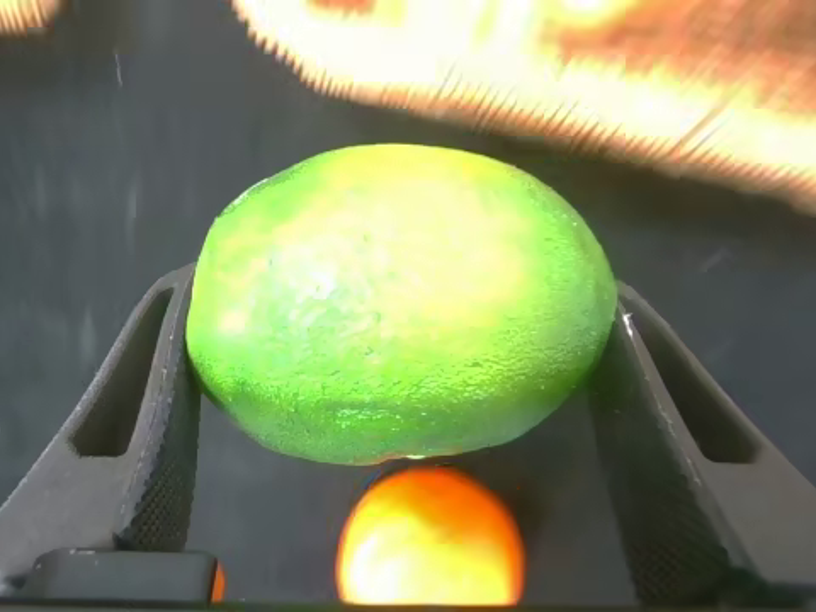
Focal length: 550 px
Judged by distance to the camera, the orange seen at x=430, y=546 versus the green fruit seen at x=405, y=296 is farther.
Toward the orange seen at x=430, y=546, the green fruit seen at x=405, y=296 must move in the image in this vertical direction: down.
